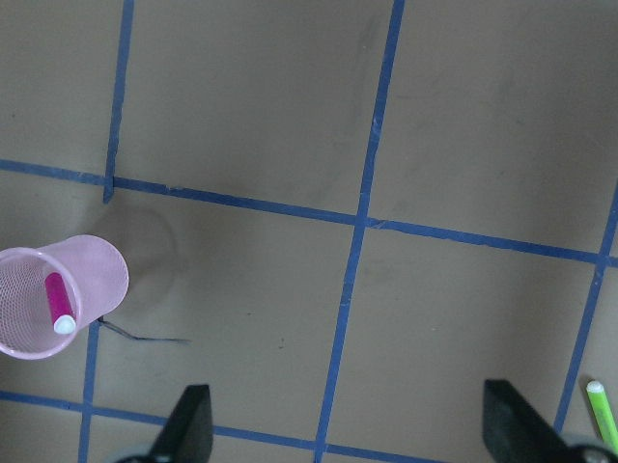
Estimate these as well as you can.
remaining stroke from the gripper tips to the pink pen at column 63, row 318: 17 cm
hand lateral shift for the pink pen at column 63, row 318: left: 20 cm
